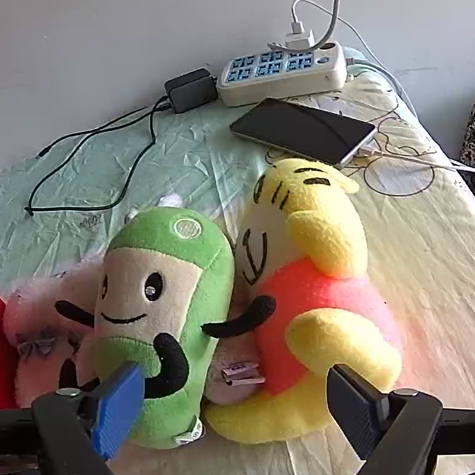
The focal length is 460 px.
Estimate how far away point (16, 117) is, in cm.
65.2
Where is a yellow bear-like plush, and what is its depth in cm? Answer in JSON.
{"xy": [302, 238], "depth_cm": 24.5}
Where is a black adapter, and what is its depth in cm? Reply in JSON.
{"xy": [194, 89], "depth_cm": 60.3}
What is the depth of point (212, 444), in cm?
28.5
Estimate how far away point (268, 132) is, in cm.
49.8
